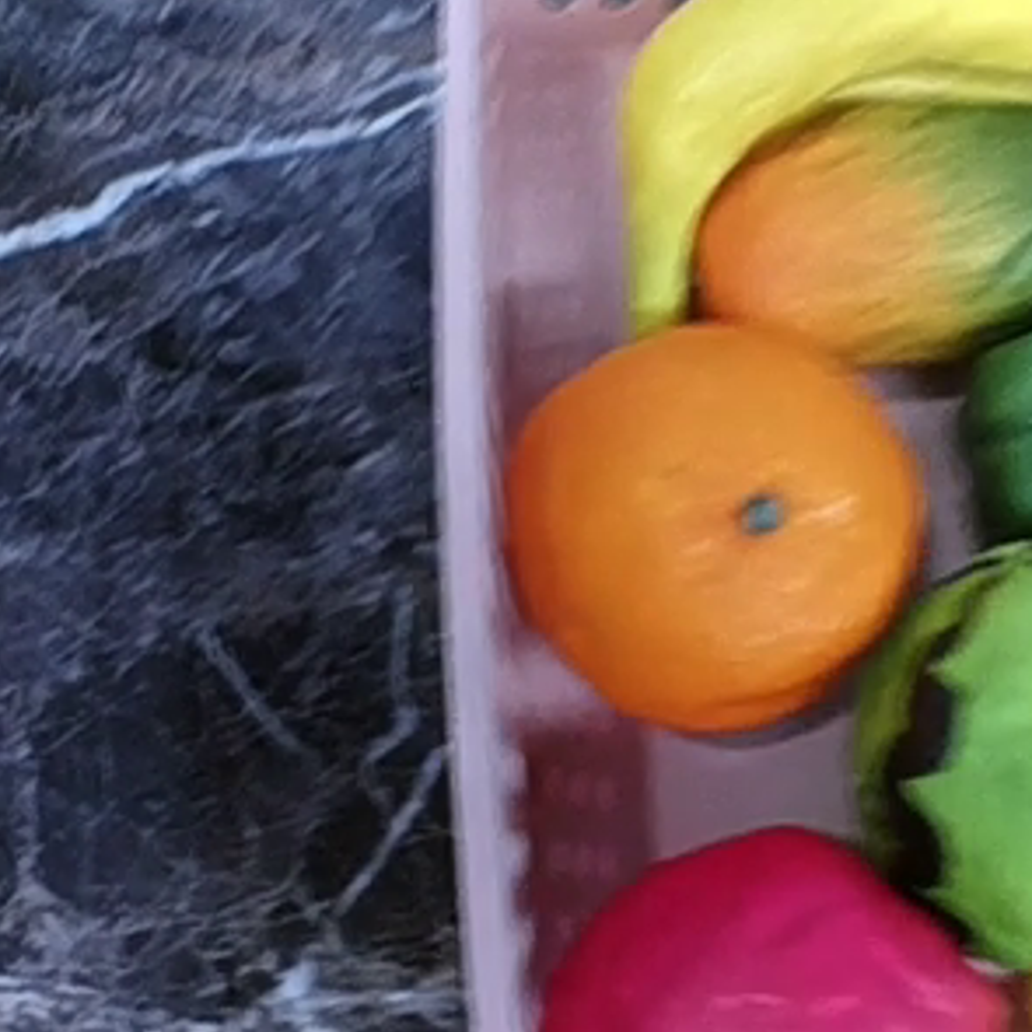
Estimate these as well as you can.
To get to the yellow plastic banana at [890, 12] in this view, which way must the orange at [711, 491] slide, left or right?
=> right
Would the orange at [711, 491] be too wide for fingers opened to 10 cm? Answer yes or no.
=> no
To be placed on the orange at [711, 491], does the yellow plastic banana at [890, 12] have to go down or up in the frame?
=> down
